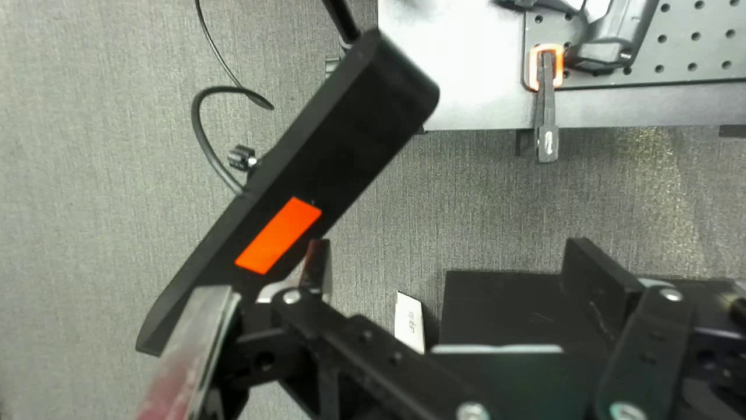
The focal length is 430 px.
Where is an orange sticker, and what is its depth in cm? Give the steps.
Position in the image: (296, 216)
Endpoints: (266, 226), (289, 247)
Size in pixels = √((289 − 266)² + (247 − 226)²) = 31 px
Physical size ≈ 1.3 cm
Depth = focal length × physical size ÷ size in pixels = 430 × 1.3 ÷ 31 = 18.0 cm
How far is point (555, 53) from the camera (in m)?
0.40
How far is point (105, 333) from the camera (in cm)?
160.6
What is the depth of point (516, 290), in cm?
111.0
